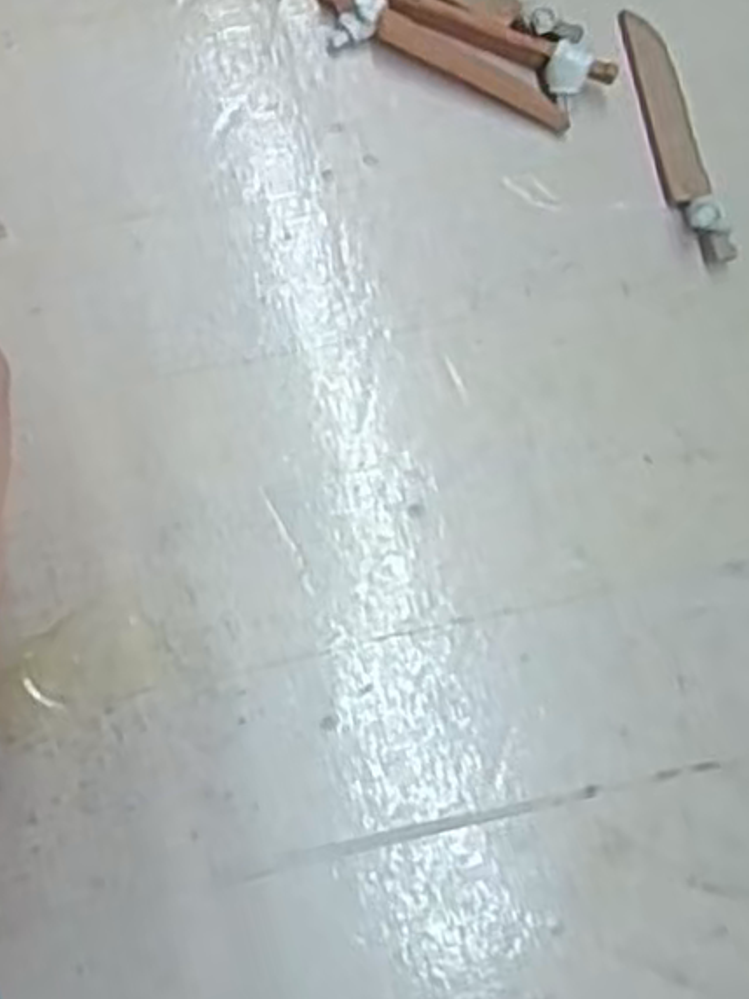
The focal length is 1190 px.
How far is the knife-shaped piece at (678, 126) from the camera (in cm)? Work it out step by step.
Endpoints: (629, 11), (715, 266)
Physical size ≈ 5.8 cm
Size in the image = √((715 − 629)² + (266 − 11)²) = 269 px
Distance = focal length × physical size ÷ size in the image = 1190 × 5.8 ÷ 269 = 25.7 cm
